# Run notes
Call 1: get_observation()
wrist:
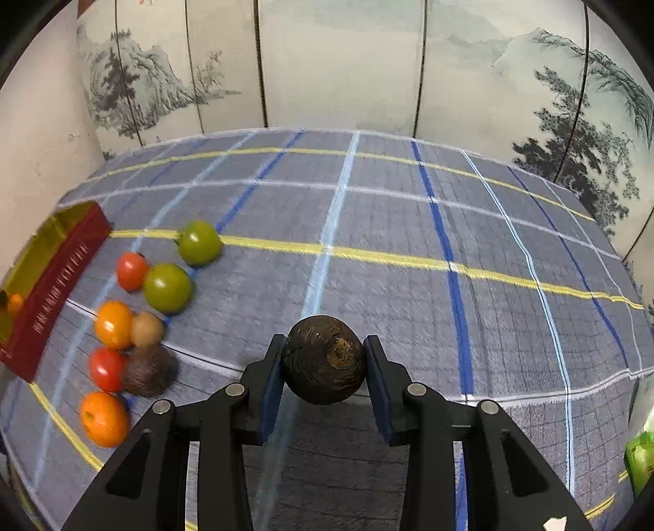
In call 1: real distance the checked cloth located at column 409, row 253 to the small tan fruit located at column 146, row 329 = 20.8 centimeters
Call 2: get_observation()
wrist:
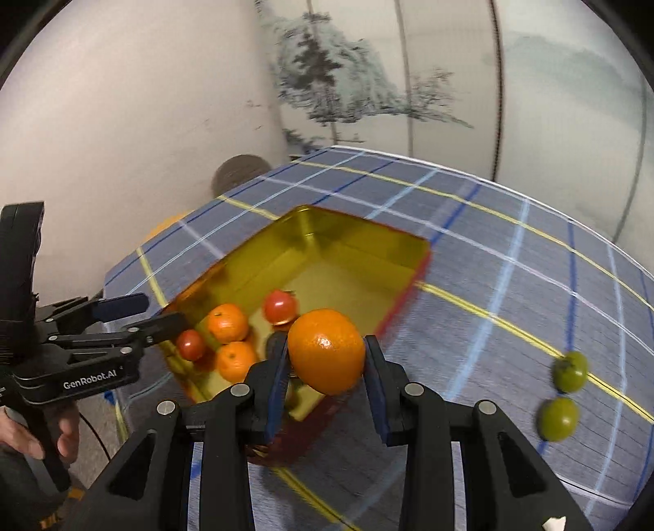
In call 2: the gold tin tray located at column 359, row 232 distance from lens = 28.4 centimeters
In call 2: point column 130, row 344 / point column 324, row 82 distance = 147.5 centimeters
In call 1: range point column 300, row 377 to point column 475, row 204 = 28.4 centimeters
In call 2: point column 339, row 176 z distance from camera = 48.8 centimeters
